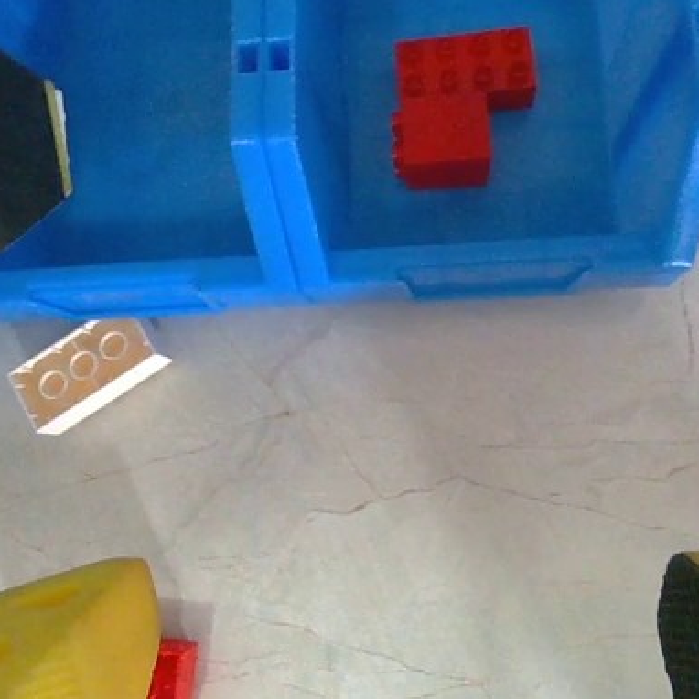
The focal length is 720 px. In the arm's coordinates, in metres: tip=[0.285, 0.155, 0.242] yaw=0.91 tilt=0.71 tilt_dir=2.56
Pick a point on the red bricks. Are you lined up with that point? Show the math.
Red bricks: pixel (452, 103)
Going straight down, the gripper lands at: (445, 532)
Gap right in the image ≈ 0.009 m
Gap up in the image ≈ 0.184 m
Image right, in the arm's axes = (cos(yaw), sin(yaw)) = (cos(0.91), sin(0.91)) = (0.614, 0.790)
Image up, in the arm's axes = (-sin(yaw), cos(yaw)) = (-0.790, 0.614)
Move = gap right × image right + gap up × image up = 0.009 × (0.614, 0.790) + 0.184 × (-0.790, 0.614) = (-0.140, 0.120) m
New position = tip + move = (0.285, 0.155) + (-0.140, 0.120) = (0.145, 0.275) m
Distance to move = √((-0.140)² + 0.120²) = 0.184 m
Lined up (within 0.02 m)? 0.184 ≥ 0.02, so no
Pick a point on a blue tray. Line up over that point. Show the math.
Blue tray: pixel (280, 258)
Going straight down, the gripper lands at: (445, 532)
Gap right in the image ≈ -0.058 m
Gap up in the image ≈ 0.103 m
Image right, in the arm's axes = (cos(yaw), sin(yaw)) = (cos(0.91), sin(0.91)) = (0.614, 0.790)
Image up, in the arm's axes = (-sin(yaw), cos(yaw)) = (-0.790, 0.614)
Move = gap right × image right + gap up × image up = -0.058 × (0.614, 0.790) + 0.103 × (-0.790, 0.614) = (-0.117, 0.017) m
New position = tip + move = (0.285, 0.155) + (-0.117, 0.017) = (0.168, 0.172) m
Distance to move = √((-0.117)² + 0.017²) = 0.118 m
Lined up to begin with (within 0.02 m)? 0.118 ≥ 0.02, so no
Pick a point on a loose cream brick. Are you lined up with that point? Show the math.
Loose cream brick: pixel (86, 374)
Going straight down, the gripper lands at: (445, 532)
Gap right in the image ≈ -0.159 m
Gap up in the image ≈ 0.070 m
Image right, in the arm's axes = (cos(yaw), sin(yaw)) = (cos(0.91), sin(0.91)) = (0.614, 0.790)
Image up, in the arm's axes = (-sin(yaw), cos(yaw)) = (-0.790, 0.614)
Move = gap right × image right + gap up × image up = -0.159 × (0.614, 0.790) + 0.070 × (-0.790, 0.614) = (-0.153, -0.083) m
New position = tip + move = (0.285, 0.155) + (-0.153, -0.083) = (0.132, 0.072) m
Distance to move = √((-0.153)² + (-0.083)²) = 0.174 m
Lined up (within 0.02 m)? 0.174 ≥ 0.02, so no
